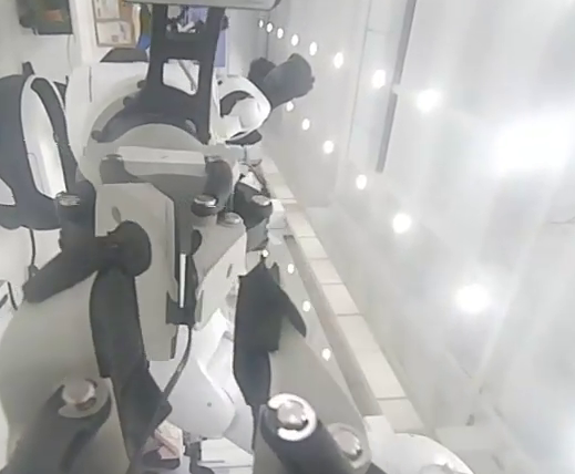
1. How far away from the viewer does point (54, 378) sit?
Roughly 0.10 metres.
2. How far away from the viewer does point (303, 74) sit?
Roughly 2.48 metres.
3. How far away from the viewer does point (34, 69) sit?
Roughly 2.98 metres.
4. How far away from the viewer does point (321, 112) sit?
Roughly 7.77 metres.
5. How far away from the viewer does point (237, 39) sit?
Roughly 7.18 metres.
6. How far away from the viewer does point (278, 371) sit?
Roughly 0.10 metres.
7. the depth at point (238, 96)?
The camera is 2.19 metres from point (238, 96).
